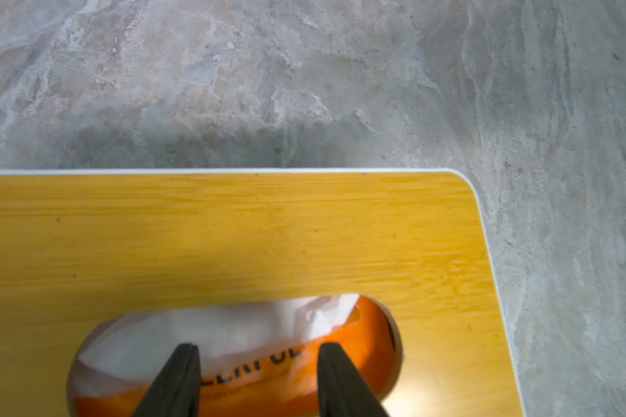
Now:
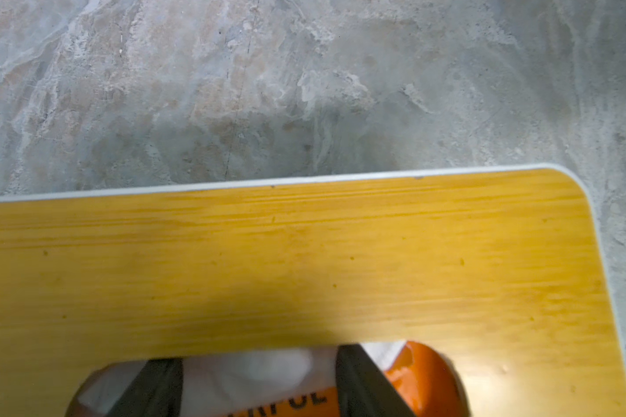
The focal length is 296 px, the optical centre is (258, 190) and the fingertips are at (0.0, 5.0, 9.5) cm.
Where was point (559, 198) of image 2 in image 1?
[457, 193]
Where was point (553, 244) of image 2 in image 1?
[454, 225]
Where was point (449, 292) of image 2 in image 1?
[386, 258]
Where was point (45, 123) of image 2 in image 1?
[32, 105]
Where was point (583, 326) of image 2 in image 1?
[474, 282]
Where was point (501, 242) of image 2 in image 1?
[421, 222]
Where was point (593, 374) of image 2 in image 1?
[482, 316]
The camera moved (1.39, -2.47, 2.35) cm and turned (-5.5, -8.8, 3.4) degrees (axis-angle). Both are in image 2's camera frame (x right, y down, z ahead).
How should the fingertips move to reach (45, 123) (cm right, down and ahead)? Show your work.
Same point in image 1: (32, 105)
Lens distortion: small
Corrected for the turn = (32, 105) rotated by (5.5, 8.8, -3.4) degrees = (87, 95)
Parallax in x = 87 - 45 = 42 px
Pixels from centre = 87 - 258 = -171 px
Depth = (focal length * move right - pixels from centre * move ahead) / parallax = (296 * 1.39 - (-171) * 2.35) / 42 = (411.44 - (-401.85)) / 42 = 813.29 / 42 = 19.4 cm
Right of the camera ~ -14.0 cm
Down from the camera ~ -4.1 cm
Offset = (right, down, depth) - fingertips = (-14.0, -4.1, 19.4) - (0.0, 5.0, 9.5) = (-14.0, -9.1, 9.9) cm
Would closing now pinch that exact spot? no
